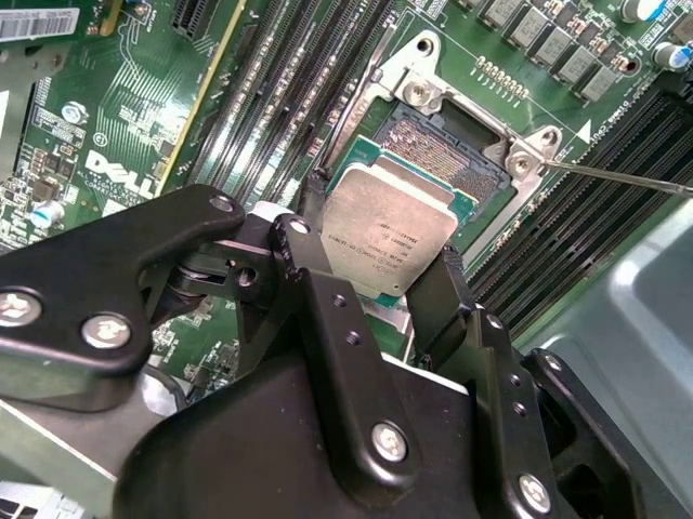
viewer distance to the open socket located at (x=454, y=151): 15.5 centimeters
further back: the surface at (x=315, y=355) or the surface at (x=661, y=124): The surface at (x=661, y=124)
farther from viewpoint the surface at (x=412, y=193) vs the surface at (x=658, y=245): The surface at (x=658, y=245)
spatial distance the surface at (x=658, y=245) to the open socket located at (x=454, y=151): 9.6 centimeters
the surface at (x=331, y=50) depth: 13.9 centimeters
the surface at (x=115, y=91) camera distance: 14.8 centimeters
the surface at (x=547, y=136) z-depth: 15.4 centimeters
